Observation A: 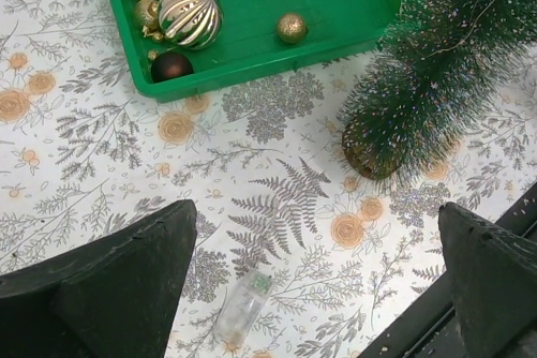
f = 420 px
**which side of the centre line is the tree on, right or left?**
right

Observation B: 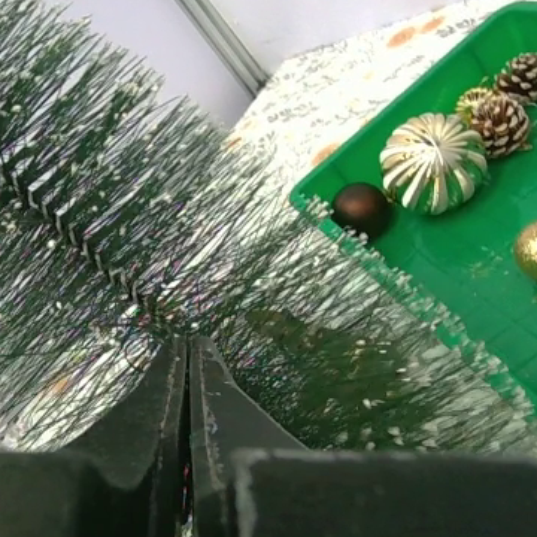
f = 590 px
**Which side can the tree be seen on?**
left

